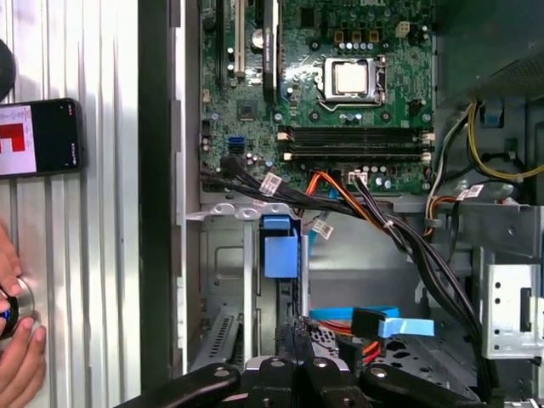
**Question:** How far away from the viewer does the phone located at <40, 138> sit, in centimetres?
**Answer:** Approx. 36.0cm.

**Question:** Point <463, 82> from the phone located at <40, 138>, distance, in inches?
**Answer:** Approx. 17.1in.

